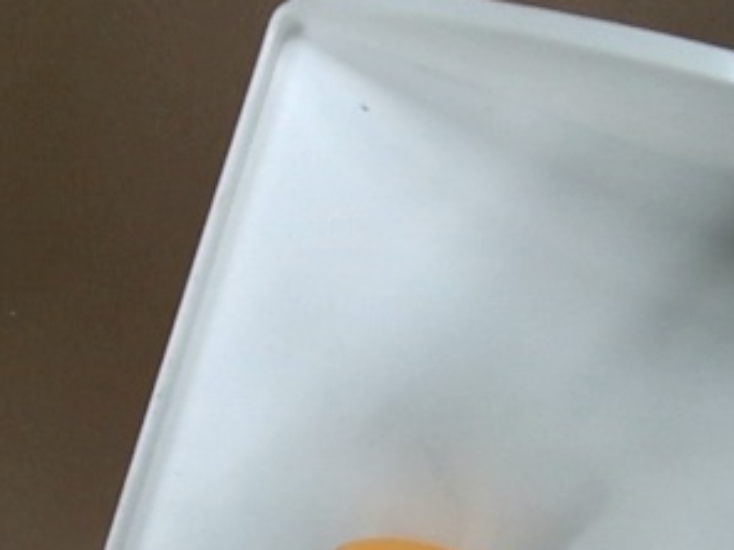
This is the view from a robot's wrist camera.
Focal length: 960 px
depth to the spot at 55,209 (m)	0.418
3D dist the spot at 6,182 to the spot at 502,144 (m)	0.286
the spot at 479,142 z-depth (m)	0.194
depth to the spot at 6,182 (m)	0.418
